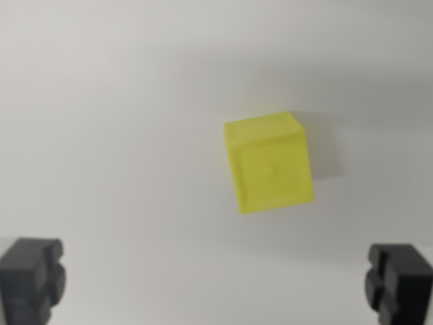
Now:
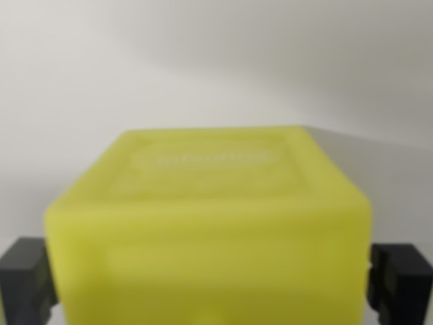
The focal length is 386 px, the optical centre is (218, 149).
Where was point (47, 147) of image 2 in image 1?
[198, 134]
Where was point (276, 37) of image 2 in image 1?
[276, 81]
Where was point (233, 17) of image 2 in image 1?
[260, 77]
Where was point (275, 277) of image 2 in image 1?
[286, 152]
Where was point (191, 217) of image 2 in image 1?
[263, 139]
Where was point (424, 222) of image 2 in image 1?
[344, 139]
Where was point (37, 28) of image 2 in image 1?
[191, 92]
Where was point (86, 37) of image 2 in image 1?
[209, 92]
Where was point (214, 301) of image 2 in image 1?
[272, 161]
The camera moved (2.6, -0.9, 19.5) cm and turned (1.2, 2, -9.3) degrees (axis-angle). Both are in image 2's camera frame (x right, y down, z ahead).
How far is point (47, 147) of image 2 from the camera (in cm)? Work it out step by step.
Same point in image 1: (198, 134)
Lens distortion: small
Corrected for the turn = (198, 134) rotated by (-1.2, -2, 9.3) degrees = (187, 138)
Disparity in x = 187 - 47 = 140 px
Pixels from centre = 187 - 218 = -31 px
Depth = (focal length · move right - pixels from centre · move ahead) / disparity = (386 · 2.6 - (-31) · 19.5) / 140 = (1003.6 - (-604.5)) / 140 = 1608.1 / 140 = 11.5 cm
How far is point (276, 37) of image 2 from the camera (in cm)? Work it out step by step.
Same point in image 1: (276, 81)
Lens distortion: small
Corrected for the turn = (276, 81) rotated by (-1.2, -2, 9.3) degrees = (272, 99)
Disparity in y = 99 - 37 = 62 px
Pixels from centre = 99 - 149 = -50 px
Depth = (focal length · move down - pixels from centre · move ahead) / disparity = (386 · (-0.9) - (-50) · 19.5) / 62 = (-347.4 - (-975)) / 62 = 627.6 / 62 = 10.1 cm
